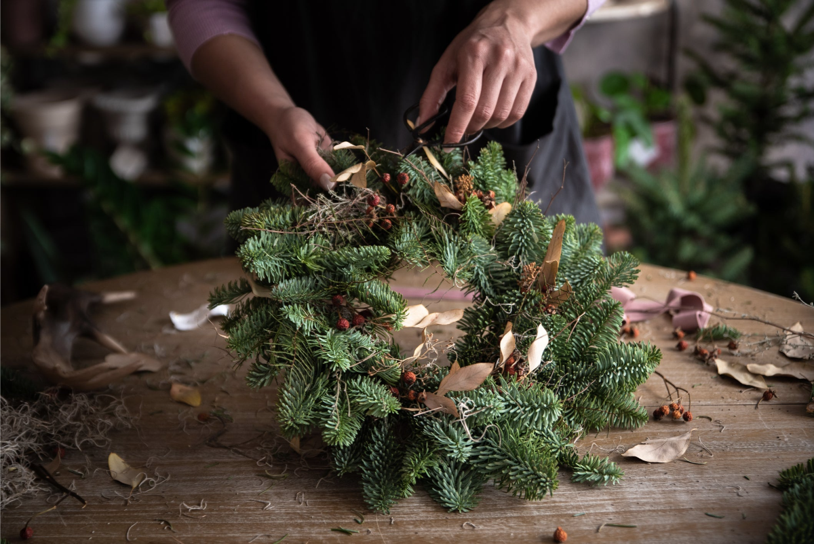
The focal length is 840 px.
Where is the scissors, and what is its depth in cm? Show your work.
Position in the image: (424, 125)
Endpoints: (407, 129), (479, 137)
Apparent span = √((479 − 407)² + (137 − 129)²) = 72 px
Real span ≈ 7.0 cm
Distance from the camera = focal length × real span / apparent span = 840 × 7.0 / 72 = 81.7 cm
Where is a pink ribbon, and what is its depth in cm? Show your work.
Position in the image: (675, 305)
Endpoints: (610, 295), (709, 314)
Apparent span = √((709 − 610)² + (314 − 295)²) = 101 px
Real span ≈ 11.2 cm
Distance from the camera = focal length × real span / apparent span = 840 × 11.2 / 101 = 93.1 cm
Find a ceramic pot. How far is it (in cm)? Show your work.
Position in the image: (47, 126)
Endpoints: (42, 175), (50, 90)
Apparent span = √((50 − 42)² + (175 − 90)²) = 85 px
Real span ≈ 18.7 cm
Distance from the camera = focal length × real span / apparent span = 840 × 18.7 / 85 = 184.8 cm
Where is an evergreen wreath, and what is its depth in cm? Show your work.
Position in the image: (500, 355)
Endpoints: (226, 225), (643, 424)
Apparent span = √((643 − 226)² + (424 − 225)²) = 462 px
Real span ≈ 41.2 cm
Distance from the camera = focal length × real span / apparent span = 840 × 41.2 / 462 = 74.9 cm
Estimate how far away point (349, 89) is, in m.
1.067
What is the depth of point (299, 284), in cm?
73.9
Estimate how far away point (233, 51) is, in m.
0.993
